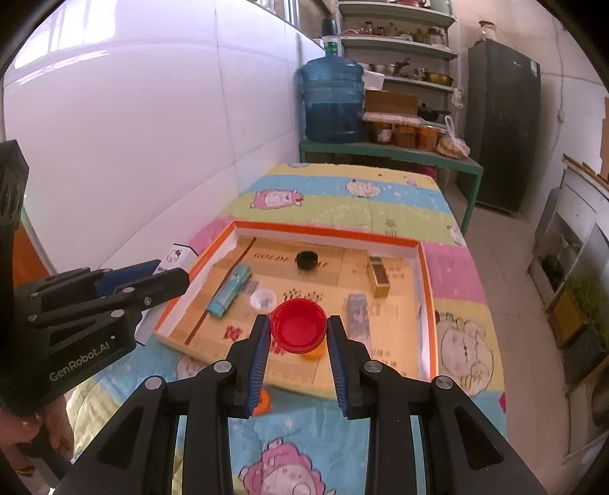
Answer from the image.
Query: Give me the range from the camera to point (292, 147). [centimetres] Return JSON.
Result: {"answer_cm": 84.6}
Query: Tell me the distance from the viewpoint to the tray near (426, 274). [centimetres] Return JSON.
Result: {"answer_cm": 26.2}
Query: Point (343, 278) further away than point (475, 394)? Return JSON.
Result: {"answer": true}
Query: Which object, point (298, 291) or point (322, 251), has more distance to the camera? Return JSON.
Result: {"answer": "point (322, 251)"}
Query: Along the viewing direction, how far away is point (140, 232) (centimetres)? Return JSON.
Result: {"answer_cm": 30.1}
